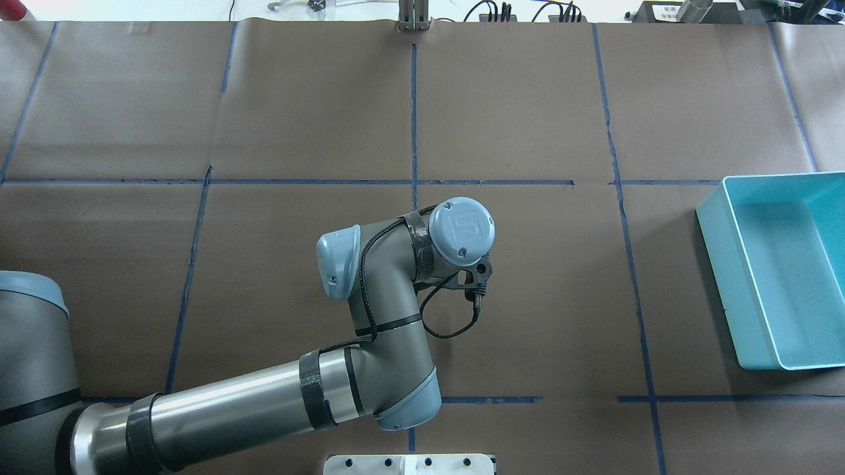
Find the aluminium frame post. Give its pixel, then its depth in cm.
(412, 14), 99.1 cm
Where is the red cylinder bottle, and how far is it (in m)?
(10, 10), 1.141 m
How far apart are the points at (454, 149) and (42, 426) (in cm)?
74.0
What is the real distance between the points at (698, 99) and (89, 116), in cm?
126.3
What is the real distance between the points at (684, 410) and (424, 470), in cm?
43.5
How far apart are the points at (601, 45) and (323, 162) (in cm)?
66.2
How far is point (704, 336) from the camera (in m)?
0.79
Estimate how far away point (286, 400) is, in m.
0.46
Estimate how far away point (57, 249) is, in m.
0.84
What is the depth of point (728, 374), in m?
0.78
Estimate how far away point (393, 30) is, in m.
1.03
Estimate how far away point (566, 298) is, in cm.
82.0
